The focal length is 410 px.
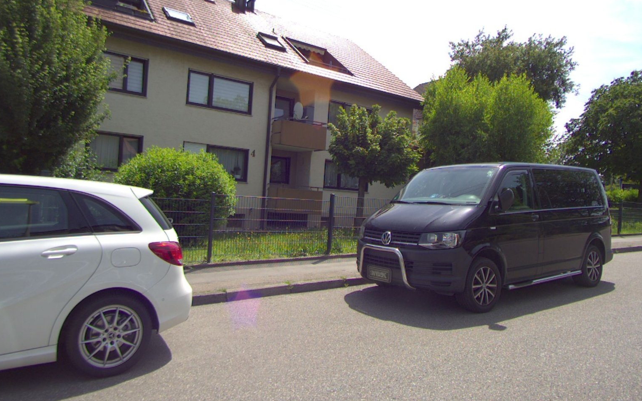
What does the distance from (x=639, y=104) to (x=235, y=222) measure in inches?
1056

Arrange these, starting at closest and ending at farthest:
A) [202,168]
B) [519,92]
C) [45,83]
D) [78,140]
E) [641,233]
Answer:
[45,83]
[78,140]
[202,168]
[641,233]
[519,92]

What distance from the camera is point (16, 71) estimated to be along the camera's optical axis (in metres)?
5.96

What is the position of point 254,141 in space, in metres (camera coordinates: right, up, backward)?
(-2.73, 2.34, -16.79)

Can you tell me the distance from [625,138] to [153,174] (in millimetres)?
34416

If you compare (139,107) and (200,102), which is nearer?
(139,107)

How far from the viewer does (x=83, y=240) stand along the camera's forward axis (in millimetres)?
3166

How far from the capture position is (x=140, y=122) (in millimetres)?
14143

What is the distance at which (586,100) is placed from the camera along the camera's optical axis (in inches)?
1240

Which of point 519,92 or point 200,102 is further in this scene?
point 519,92

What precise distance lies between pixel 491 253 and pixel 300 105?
1171 centimetres

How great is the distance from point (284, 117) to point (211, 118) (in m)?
4.30

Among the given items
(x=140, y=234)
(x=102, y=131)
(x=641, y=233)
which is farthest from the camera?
(x=641, y=233)

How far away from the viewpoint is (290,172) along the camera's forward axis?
63.1 ft

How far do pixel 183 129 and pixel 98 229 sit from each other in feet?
41.4

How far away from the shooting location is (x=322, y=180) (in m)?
19.4

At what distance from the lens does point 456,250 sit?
16.9 feet

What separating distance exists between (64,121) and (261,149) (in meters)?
10.1

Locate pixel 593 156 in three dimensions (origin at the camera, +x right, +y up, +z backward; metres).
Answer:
(21.21, 3.34, -33.71)

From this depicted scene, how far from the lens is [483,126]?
60.8 feet

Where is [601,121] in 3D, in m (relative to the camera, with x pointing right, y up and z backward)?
(19.21, 5.24, -29.55)

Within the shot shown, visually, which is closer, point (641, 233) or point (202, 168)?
point (202, 168)

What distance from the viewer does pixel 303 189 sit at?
17226mm
